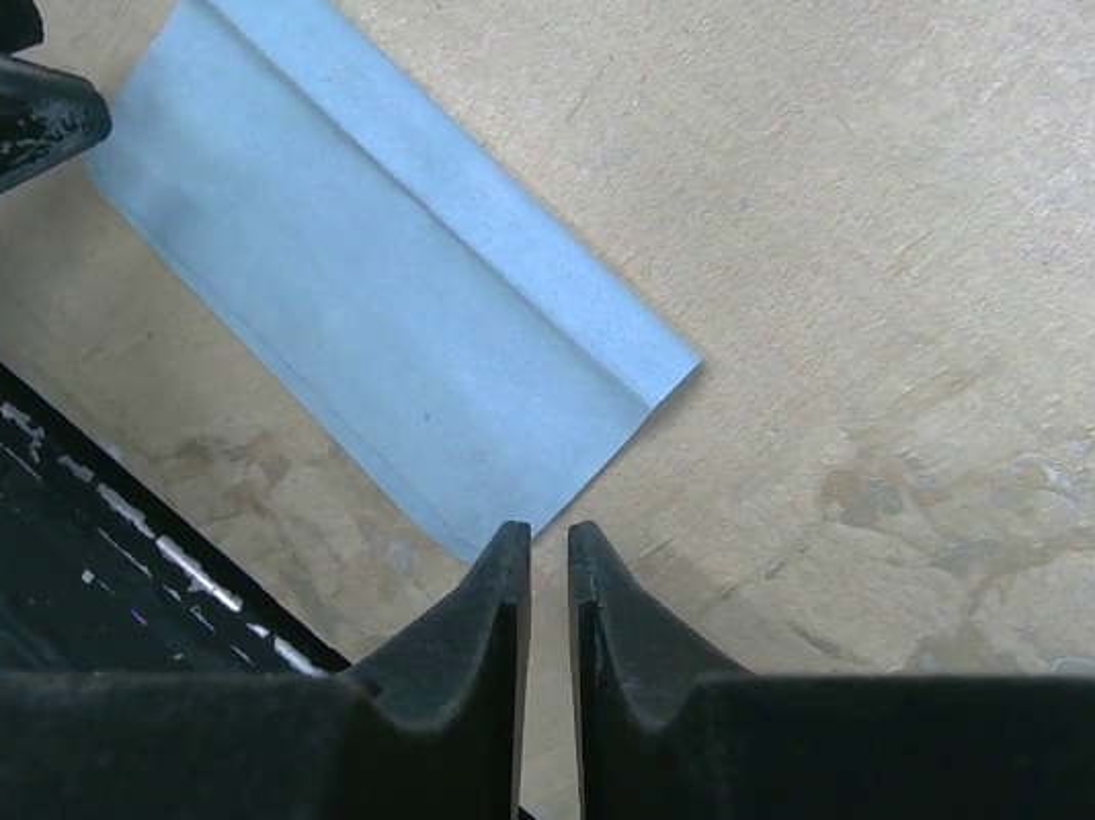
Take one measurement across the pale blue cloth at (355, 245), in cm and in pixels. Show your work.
Real size ≈ 13.7 cm
Endpoints: (152, 50), (594, 475)
Size in the image = √((594 - 152)² + (475 - 50)²) = 613 px
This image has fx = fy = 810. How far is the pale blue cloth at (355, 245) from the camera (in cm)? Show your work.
Distance = focal length · real size / size in the image = 810 · 13.7 / 613 = 18.1 cm
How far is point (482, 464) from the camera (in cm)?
17.7
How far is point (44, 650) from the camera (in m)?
0.199
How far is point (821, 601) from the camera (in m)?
0.167
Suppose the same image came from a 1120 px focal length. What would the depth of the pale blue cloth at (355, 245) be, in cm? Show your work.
Distance = focal length · real size / size in the image = 1120 · 13.7 / 613 = 25.0 cm
